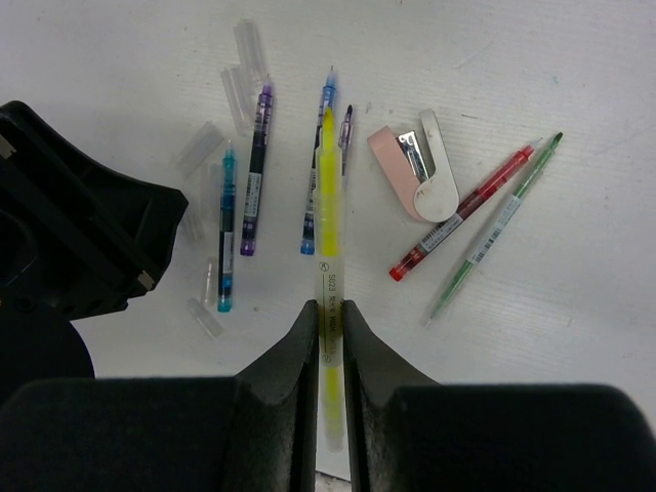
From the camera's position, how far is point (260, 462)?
4.3cm

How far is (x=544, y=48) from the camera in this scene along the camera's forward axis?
23.5 cm

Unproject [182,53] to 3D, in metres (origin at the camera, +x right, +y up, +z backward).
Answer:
(-0.106, 0.137, -0.277)

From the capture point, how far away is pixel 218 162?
0.929 feet

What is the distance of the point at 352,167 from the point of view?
267 millimetres

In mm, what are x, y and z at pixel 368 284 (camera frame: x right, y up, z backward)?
(22, -22, -277)

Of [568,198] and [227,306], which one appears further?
[227,306]

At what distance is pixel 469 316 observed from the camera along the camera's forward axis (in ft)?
0.88

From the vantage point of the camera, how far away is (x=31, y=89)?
0.995ft

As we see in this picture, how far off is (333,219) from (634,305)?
0.23m

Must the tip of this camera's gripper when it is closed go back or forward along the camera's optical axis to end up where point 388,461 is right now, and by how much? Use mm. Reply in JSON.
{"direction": "back", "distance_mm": 108}

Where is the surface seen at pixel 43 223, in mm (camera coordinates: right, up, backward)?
(-119, 11, -161)

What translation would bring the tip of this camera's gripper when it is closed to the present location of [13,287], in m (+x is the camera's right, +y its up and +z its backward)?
(-0.125, 0.004, -0.006)

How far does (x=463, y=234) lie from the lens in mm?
260

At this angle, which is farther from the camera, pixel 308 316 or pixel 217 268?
pixel 217 268

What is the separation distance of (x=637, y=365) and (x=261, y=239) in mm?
258

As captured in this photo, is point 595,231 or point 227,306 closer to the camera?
point 595,231

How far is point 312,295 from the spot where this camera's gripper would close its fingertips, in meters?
0.14

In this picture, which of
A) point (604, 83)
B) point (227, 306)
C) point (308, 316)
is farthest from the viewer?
point (227, 306)

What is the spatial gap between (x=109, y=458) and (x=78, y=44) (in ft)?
1.16

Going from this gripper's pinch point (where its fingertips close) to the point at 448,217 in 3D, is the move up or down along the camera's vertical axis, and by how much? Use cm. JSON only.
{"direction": "up", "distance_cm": 3.8}

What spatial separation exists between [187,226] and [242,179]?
5.6 centimetres

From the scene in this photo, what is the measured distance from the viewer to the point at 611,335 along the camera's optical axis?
25.2cm

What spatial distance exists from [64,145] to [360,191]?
0.540 feet

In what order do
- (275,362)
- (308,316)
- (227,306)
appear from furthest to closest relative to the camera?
(227,306), (308,316), (275,362)

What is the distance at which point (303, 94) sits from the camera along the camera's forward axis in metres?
0.27

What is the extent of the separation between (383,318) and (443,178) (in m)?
0.10
